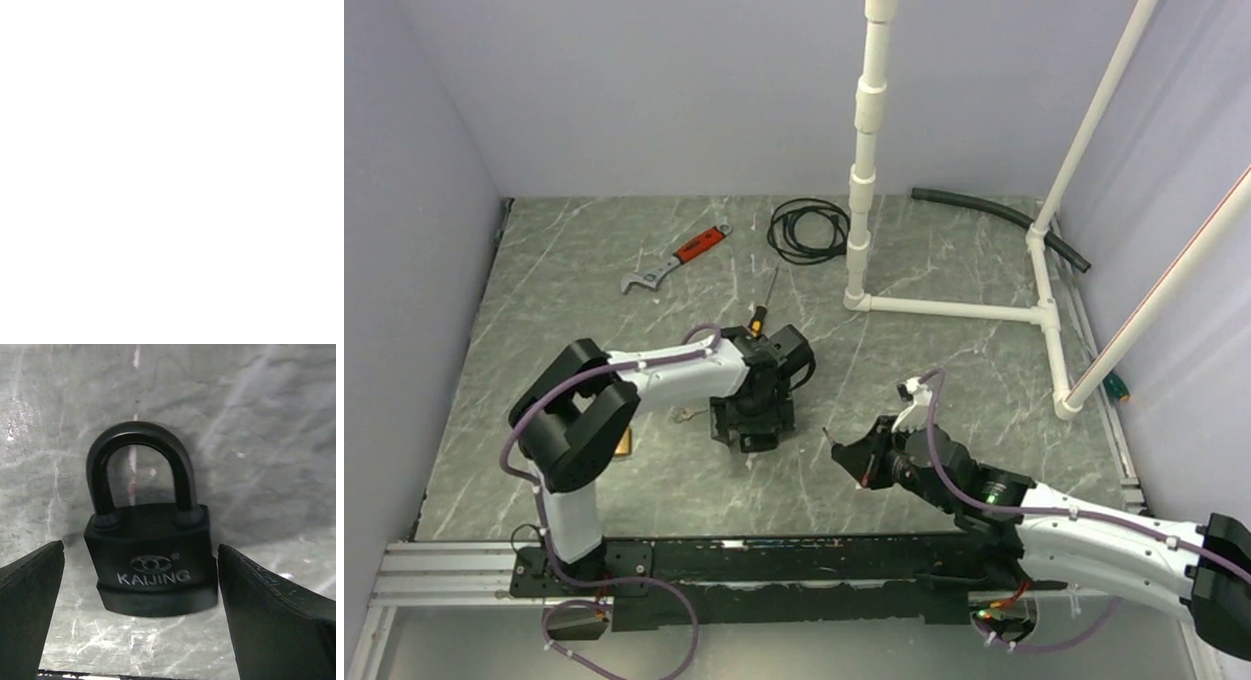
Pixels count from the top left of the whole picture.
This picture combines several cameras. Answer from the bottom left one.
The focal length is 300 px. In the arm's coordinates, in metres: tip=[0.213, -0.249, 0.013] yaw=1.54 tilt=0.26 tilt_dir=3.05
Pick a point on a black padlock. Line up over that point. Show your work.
Black padlock: pixel (150, 547)
Spot straight below the gripper: (140, 549)
Error right in the image ≈ 0.005 m
Error up in the image ≈ 0.019 m
Image right, in the arm's axes = (cos(yaw), sin(yaw)) = (cos(1.54), sin(1.54)) = (0.031, 1.000)
Image up, in the arm's axes = (-sin(yaw), cos(yaw)) = (-1.000, 0.031)
Move = error right × image right + error up × image up = 0.005 × (0.031, 1.000) + 0.019 × (-1.000, 0.031) = (-0.019, 0.006) m
Target = tip + move = (0.213, -0.249) + (-0.019, 0.006) = (0.194, -0.243) m
Length of the move = √((-0.019)² + 0.006²) = 0.01992 m
Lined up already (within 0.02 m)? 0.01992 < 0.02, so yes
